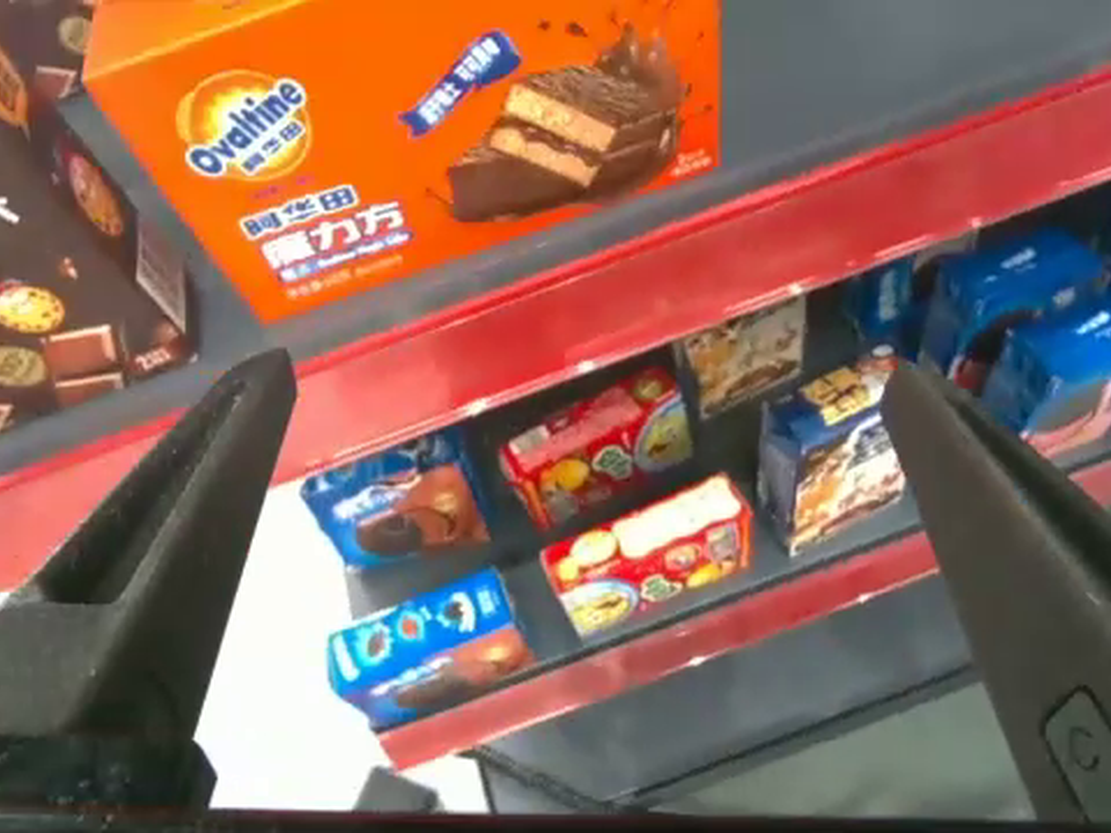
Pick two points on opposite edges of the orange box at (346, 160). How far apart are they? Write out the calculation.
True size ≈ 18.2 cm
Opposite edges: (142, 160), (716, 160)
Apparent size = 716 - 142 = 574 px
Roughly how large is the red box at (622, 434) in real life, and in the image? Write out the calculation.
True size ≈ 15.1 cm
Opposite edges: (514, 489), (681, 405)
Apparent size = √((681 - 514)² + (489 - 405)²) = 187 px
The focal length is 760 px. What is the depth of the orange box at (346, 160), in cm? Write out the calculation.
Depth = focal length × true size / apparent size = 760 × 18.2 / 574 = 24.1 cm
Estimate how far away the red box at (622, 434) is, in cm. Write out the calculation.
Depth = focal length × true size / apparent size = 760 × 15.1 / 187 = 61.4 cm
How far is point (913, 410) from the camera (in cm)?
11.5
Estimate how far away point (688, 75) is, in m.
0.233
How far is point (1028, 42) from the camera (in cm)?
28.3
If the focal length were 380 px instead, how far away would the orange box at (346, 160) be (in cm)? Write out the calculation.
Depth = focal length × true size / apparent size = 380 × 18.2 / 574 = 12.0 cm
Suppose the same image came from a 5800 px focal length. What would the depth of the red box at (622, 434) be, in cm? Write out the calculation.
Depth = focal length × true size / apparent size = 5800 × 15.1 / 187 = 468.3 cm
